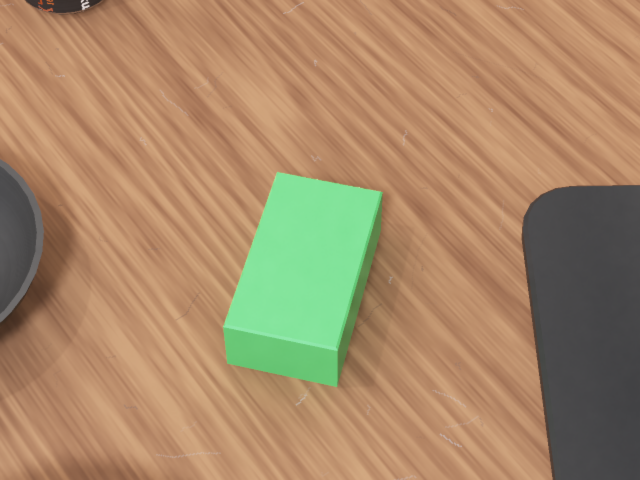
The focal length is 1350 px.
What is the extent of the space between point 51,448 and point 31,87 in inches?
8.11

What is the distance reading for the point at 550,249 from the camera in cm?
60.6

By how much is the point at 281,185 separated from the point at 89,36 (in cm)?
16.4

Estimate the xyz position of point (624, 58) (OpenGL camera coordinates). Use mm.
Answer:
(155, 93, -690)

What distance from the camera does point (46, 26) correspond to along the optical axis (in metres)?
0.71

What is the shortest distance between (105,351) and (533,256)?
0.19 metres

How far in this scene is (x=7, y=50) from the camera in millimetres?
695

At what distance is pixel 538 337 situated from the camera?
579 mm

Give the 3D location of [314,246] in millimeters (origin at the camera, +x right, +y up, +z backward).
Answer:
(-2, -3, -581)

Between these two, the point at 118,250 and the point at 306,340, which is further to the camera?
the point at 118,250

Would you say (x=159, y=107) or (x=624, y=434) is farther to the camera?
(x=159, y=107)

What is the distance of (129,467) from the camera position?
0.55 meters

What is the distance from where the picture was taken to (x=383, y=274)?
61.0 centimetres

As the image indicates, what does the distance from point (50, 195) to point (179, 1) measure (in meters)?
0.14

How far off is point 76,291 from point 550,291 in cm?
21.0

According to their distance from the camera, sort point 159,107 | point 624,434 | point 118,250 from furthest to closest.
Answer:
point 159,107
point 118,250
point 624,434

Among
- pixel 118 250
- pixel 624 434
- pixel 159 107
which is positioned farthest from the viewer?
pixel 159 107

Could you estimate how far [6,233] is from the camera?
1.990 feet

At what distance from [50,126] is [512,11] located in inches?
9.71

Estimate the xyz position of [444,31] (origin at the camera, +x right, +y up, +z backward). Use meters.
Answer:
(0.065, 0.108, -0.702)

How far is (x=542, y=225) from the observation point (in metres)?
0.61

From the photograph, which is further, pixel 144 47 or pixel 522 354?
pixel 144 47

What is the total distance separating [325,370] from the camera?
0.56 metres
